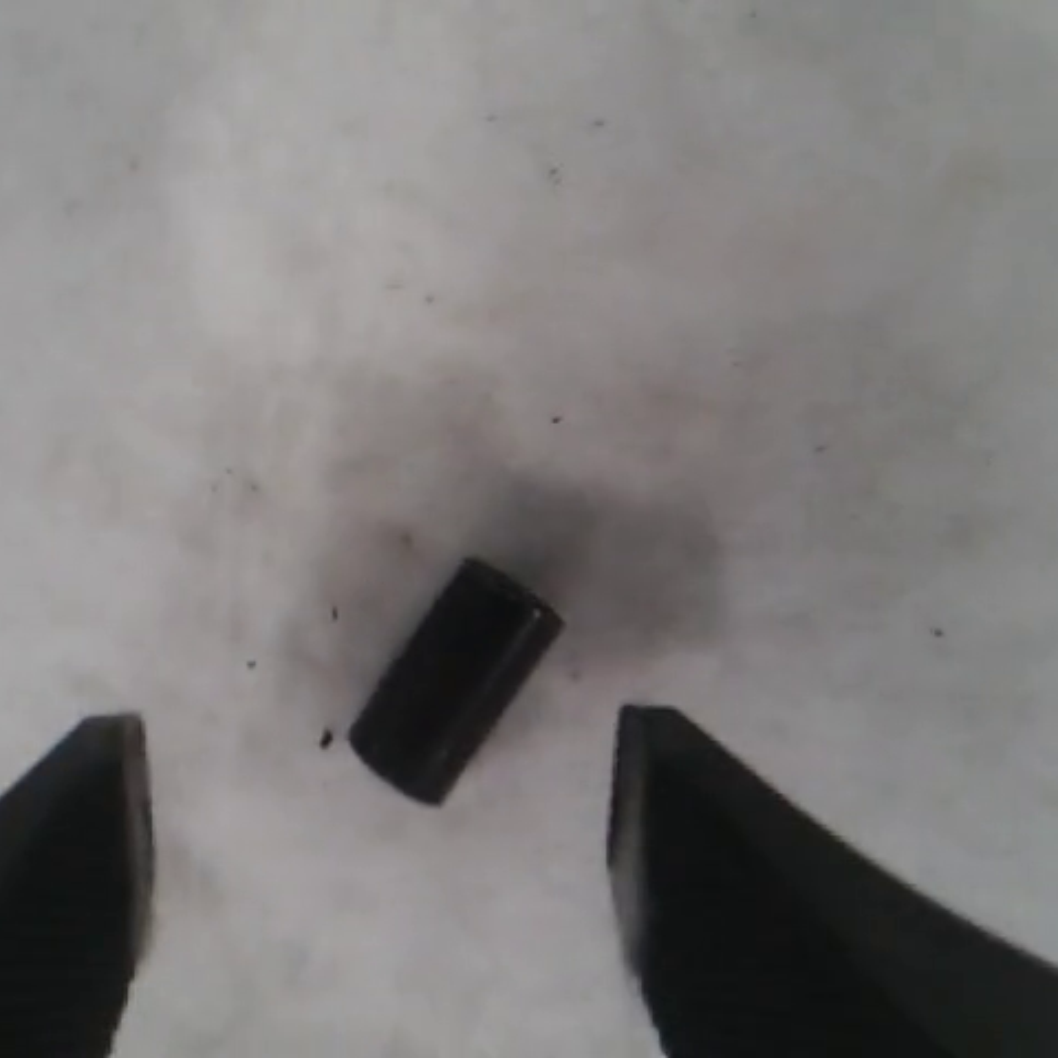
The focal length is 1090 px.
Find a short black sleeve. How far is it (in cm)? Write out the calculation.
Pixel: (457, 677)
Edges: (385, 778), (520, 585)
Span in pixels = sqrt((520 - 385)^2 + (778 - 585)^2) = 236 px
Actual span: about 3.4 cm
Distance = focal length * actual span / span in pixels = 1090 * 3.4 / 236 = 15.7 cm
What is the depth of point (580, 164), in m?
0.160
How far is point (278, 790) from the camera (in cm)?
17.1
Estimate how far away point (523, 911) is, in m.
0.167
